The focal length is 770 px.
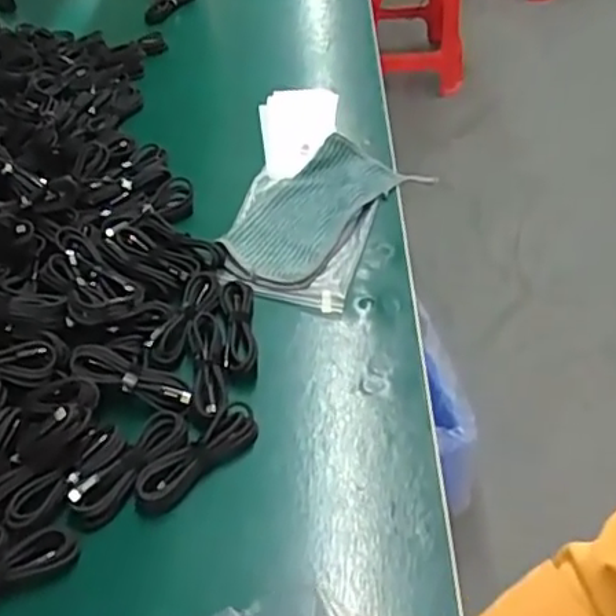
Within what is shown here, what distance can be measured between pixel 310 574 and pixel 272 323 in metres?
0.241

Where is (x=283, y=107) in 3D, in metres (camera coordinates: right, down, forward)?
(-0.032, -0.263, 0.991)

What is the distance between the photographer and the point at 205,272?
0.774 metres

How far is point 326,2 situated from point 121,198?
568 millimetres

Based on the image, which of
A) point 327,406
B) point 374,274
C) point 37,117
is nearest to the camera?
point 327,406

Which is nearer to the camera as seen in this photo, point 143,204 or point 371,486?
point 371,486

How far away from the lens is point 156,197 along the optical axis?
87.2 cm

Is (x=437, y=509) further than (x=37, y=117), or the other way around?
(x=37, y=117)

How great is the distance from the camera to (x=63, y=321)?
2.279ft

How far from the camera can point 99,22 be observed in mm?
1329

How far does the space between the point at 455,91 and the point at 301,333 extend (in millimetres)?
1840

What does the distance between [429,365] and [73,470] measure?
2.661ft

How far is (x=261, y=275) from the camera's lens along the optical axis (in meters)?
0.789

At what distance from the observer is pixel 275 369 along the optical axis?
71.5 cm

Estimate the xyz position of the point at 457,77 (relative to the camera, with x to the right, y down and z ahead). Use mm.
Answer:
(469, -727, 2396)

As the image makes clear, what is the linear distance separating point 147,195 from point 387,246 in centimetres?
28.1

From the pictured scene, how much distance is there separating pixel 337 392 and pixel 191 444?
0.446ft

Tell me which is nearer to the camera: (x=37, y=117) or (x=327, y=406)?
(x=327, y=406)

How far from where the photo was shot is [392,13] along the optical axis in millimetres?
2304

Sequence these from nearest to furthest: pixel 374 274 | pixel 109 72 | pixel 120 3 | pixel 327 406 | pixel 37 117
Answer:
pixel 327 406 < pixel 374 274 < pixel 37 117 < pixel 109 72 < pixel 120 3

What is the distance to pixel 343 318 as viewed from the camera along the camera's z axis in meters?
0.754

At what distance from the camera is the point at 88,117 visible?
964 millimetres

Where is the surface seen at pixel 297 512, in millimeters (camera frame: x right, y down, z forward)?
(-9, 157, 622)
